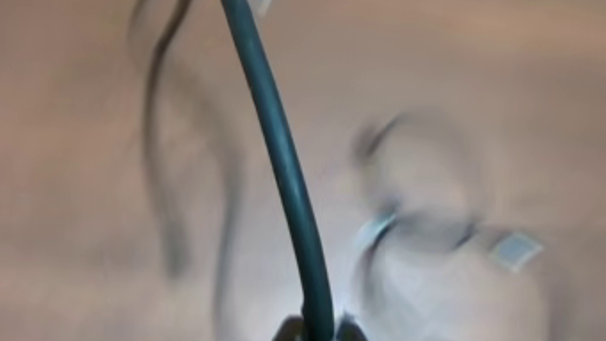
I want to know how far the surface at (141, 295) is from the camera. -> 465 mm
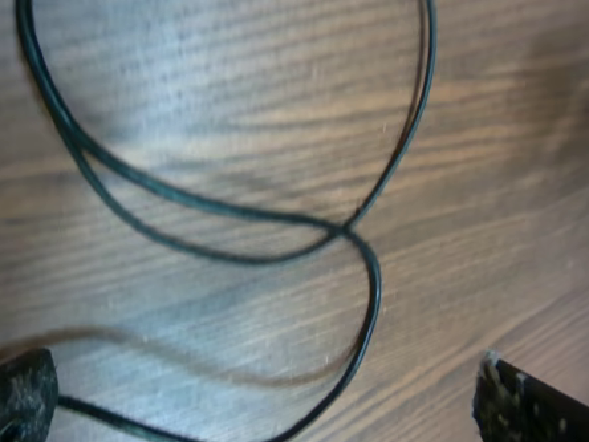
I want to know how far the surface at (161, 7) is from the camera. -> 159 mm
